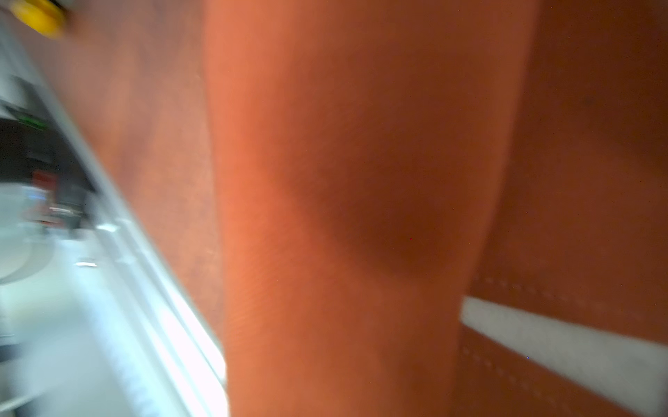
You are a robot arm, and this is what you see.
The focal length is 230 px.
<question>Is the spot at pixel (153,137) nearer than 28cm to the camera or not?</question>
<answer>Yes</answer>
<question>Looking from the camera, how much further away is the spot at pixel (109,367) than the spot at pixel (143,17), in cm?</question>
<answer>6.5</answer>
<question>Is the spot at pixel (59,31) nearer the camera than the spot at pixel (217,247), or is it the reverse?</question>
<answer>spot at pixel (217,247)</answer>
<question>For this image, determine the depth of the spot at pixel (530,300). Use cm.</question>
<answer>7.0</answer>
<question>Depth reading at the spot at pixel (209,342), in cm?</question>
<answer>14.9</answer>
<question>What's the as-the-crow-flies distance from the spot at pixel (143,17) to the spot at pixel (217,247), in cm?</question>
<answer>14.8</answer>
